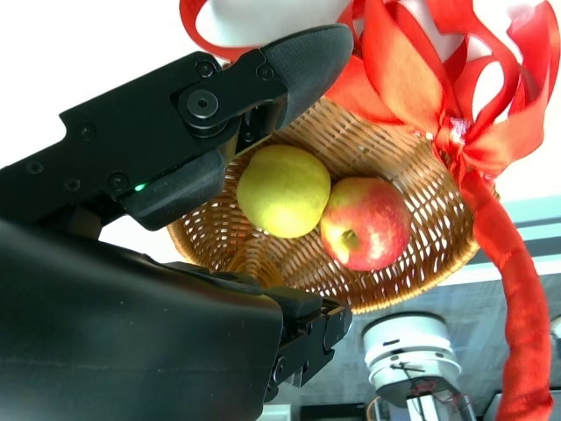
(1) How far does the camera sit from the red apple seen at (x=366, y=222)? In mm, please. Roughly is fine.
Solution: Roughly 219 mm from the viewpoint.
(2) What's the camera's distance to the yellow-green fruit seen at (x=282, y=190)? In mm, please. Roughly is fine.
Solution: Somewhere near 216 mm.
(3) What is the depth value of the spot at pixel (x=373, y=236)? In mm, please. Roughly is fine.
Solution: Approximately 219 mm.
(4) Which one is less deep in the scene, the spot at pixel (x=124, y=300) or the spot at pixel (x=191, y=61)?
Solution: The spot at pixel (x=124, y=300) is the nearer one.
